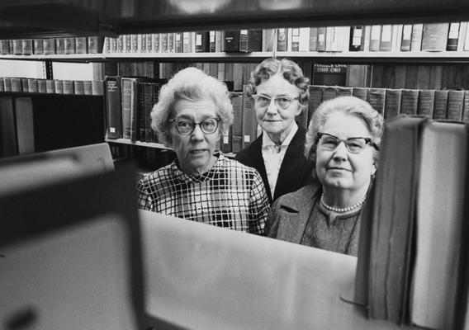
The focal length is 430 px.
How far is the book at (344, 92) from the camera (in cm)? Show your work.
Edges: (337, 91), (352, 91)
Physical span ≈ 7.4 cm
Span in the image = 352 - 337 = 15 px
Depth = focal length · physical span / span in the image = 430 · 7.4 / 15 = 212.1 cm
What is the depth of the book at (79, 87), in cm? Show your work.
Edges: (78, 80), (78, 94)
Physical span ≈ 10.1 cm
Span in the image = 94 - 80 = 14 px
Depth = focal length · physical span / span in the image = 430 · 10.1 / 14 = 310.2 cm
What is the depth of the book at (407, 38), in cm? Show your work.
Edges: (407, 24), (405, 51)
Physical span ≈ 12.4 cm
Span in the image = √((407 - 405)² + (51 - 24)²) = 27 px
Depth = focal length · physical span / span in the image = 430 · 12.4 / 27 = 197.5 cm
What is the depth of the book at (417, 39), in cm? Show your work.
Edges: (418, 24), (415, 51)
Physical span ≈ 12.7 cm
Span in the image = √((418 - 415)² + (51 - 24)²) = 27 px
Depth = focal length · physical span / span in the image = 430 · 12.7 / 27 = 202.3 cm
